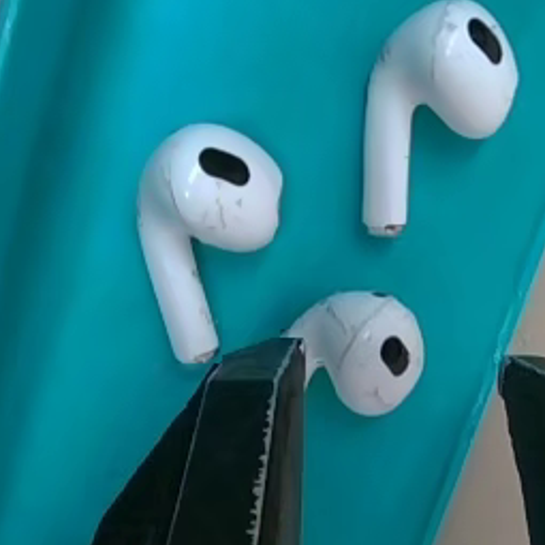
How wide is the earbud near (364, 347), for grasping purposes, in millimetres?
18
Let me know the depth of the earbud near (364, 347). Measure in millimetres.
112
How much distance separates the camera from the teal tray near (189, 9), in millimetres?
106
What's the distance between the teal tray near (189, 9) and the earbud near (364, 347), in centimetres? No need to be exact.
5
